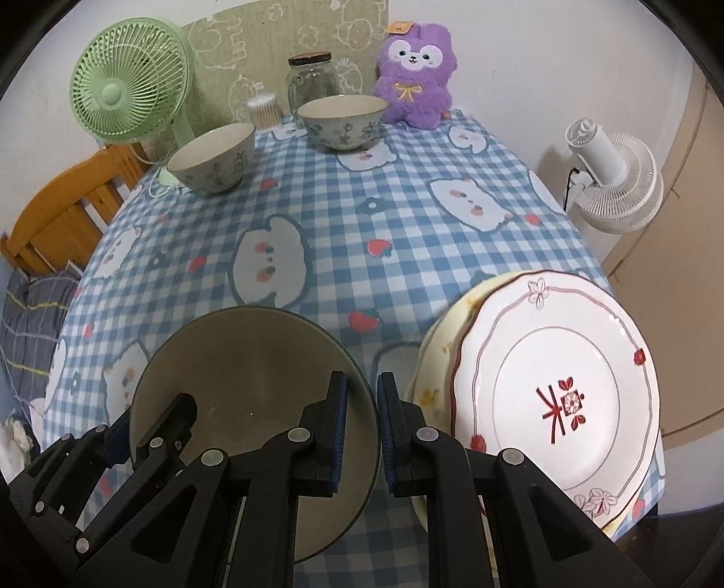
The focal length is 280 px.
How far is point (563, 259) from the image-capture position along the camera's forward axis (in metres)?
0.24

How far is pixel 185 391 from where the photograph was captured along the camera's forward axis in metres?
0.13

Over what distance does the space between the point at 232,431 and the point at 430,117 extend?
493 millimetres

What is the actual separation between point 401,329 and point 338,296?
0.06 meters

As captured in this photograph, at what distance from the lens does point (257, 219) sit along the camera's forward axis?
280 mm

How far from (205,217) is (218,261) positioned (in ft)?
0.30

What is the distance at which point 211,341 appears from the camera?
138 millimetres

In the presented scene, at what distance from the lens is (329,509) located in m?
0.10

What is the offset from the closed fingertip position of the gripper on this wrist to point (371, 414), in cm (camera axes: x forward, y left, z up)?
(-2.3, -0.3, -0.5)

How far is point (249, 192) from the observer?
311 millimetres

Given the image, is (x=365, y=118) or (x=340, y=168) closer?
(x=365, y=118)

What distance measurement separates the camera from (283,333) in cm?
13.7

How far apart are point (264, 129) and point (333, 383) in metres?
0.49

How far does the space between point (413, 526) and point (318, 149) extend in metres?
0.45

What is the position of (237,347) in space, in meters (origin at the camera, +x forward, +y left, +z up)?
(0.144, 0.068, -0.020)

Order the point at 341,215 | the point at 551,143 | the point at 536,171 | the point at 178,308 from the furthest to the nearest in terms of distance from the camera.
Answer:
the point at 536,171, the point at 551,143, the point at 341,215, the point at 178,308

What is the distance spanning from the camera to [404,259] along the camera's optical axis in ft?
0.78

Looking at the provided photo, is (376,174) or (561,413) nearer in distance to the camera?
(561,413)

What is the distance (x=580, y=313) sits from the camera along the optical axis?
15.4 centimetres

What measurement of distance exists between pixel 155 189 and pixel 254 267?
330 millimetres

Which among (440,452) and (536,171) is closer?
(440,452)

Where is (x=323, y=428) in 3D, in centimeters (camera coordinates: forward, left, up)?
(8.1, 1.1, -3.6)

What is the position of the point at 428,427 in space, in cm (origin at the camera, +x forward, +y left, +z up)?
(7.9, -2.1, -3.6)

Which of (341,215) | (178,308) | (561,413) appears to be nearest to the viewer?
(561,413)

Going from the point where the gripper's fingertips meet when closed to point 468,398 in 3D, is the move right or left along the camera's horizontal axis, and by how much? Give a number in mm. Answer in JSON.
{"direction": "right", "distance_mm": 53}

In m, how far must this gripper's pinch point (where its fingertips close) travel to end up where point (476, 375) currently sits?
0.06

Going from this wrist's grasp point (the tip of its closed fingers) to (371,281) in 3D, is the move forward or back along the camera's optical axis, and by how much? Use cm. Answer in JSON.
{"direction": "forward", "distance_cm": 9.9}
